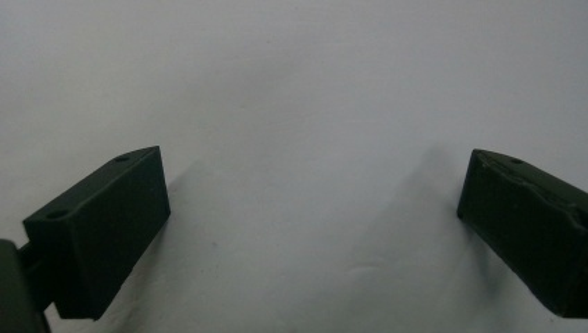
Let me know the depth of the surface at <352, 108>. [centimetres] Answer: The surface at <352, 108> sits about 11.3 centimetres away.
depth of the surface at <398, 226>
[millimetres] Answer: Its depth is about 96 millimetres.
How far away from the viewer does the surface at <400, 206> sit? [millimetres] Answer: Estimated at 98 millimetres.
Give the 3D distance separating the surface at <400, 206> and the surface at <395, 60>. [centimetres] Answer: About 6.3 centimetres apart.
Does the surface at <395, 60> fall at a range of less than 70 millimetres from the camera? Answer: no
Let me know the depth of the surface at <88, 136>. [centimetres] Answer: I'd estimate 10.6 centimetres.
